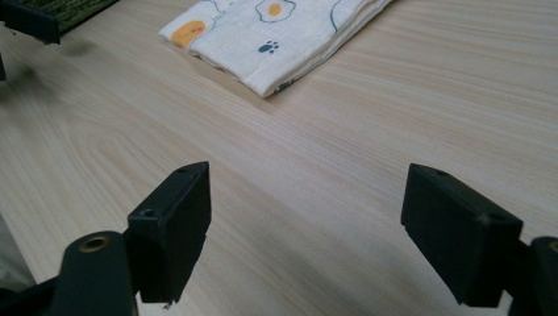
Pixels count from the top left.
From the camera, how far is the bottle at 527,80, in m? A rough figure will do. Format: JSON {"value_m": null}
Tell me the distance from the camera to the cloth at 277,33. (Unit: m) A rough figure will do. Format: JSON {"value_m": 0.21}
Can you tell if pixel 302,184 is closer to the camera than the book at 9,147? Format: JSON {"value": null}
